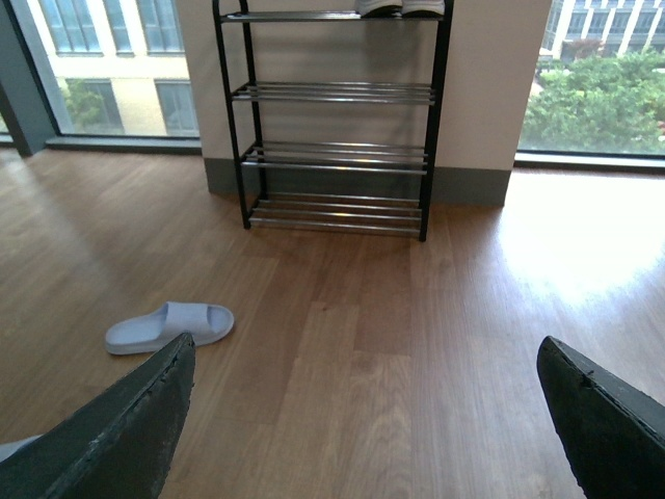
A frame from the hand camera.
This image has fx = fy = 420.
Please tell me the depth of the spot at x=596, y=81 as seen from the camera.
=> ~1.407 m.
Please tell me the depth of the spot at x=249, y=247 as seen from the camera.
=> ~1.077 m.
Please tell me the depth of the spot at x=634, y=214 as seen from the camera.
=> ~1.211 m.
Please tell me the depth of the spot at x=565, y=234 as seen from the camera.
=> ~1.115 m.
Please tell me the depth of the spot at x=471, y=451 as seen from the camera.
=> ~0.605 m.
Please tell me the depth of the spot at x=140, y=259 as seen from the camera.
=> ~1.031 m.
